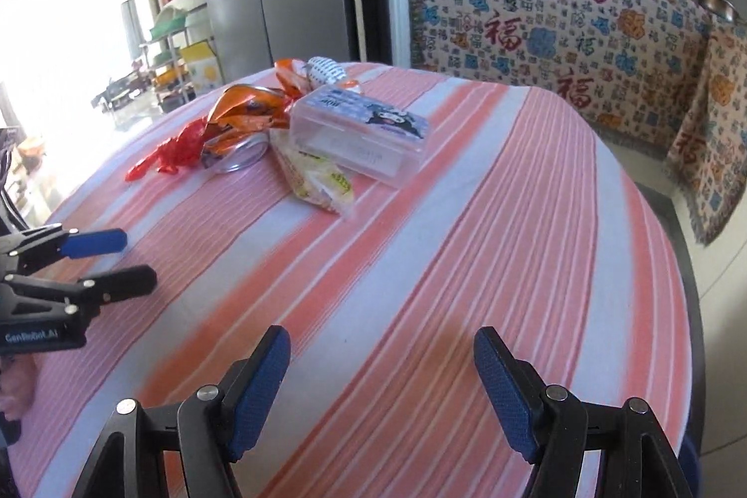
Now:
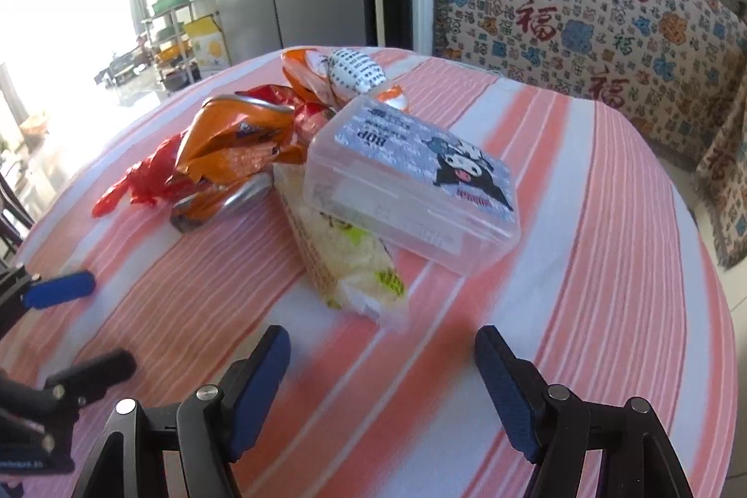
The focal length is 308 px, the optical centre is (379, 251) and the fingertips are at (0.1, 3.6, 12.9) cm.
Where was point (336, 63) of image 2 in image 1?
[312, 67]
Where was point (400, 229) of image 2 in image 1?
[349, 155]
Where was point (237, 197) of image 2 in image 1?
[246, 143]
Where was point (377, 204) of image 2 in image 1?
[333, 138]
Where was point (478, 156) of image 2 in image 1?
[405, 115]
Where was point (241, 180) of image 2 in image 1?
[250, 132]
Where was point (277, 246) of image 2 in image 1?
[273, 182]
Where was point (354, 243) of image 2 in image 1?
[319, 161]
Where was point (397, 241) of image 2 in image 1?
[350, 165]
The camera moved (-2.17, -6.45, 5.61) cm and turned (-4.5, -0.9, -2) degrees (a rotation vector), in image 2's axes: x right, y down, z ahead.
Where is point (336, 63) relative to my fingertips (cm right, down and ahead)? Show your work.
Match in image 1: (312, 67)
Lens distortion: too large to triangulate
Depth by eye: about 15.4 cm
Right of the camera: about -2.5 cm
Down from the camera: about -10.9 cm
Offset = (right, down, depth) - fingertips = (-2.5, -10.9, 15.4) - (0.1, 3.6, 12.9) = (-2.6, -14.5, 2.5) cm
Would the fingertips close on that exact spot? no
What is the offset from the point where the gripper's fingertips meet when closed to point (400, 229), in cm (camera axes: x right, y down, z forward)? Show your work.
Match in image 1: (349, 155)
Lens distortion: small
Corrected for the turn = (349, 155) rotated by (4.5, 0.9, 2) degrees = (357, 127)
Disparity in y = 127 - 229 = -102 px
Pixels from centre = 127 - 251 = -124 px
Depth = (focal length * move down - pixels from centre * move ahead) / disparity = (308 * (-6.45) - (-124) * 5.61) / (-102) = (-1986.6 - (-695.64)) / (-102) = -1290.96 / (-102) = 12.7 cm
Right of the camera = (x - centre x) * depth / focal length = (400 - 379) * 12.7 / 308 = 0.9 cm
Down from the camera = (y - centre y) * depth / focal length = (229 - 251) * 12.7 / 308 = -0.9 cm
Offset = (right, down, depth) - fingertips = (0.9, -0.9, 12.7) - (0.1, 3.6, 12.9) = (0.8, -4.5, -0.2) cm
Would the fingertips close on that exact spot? no
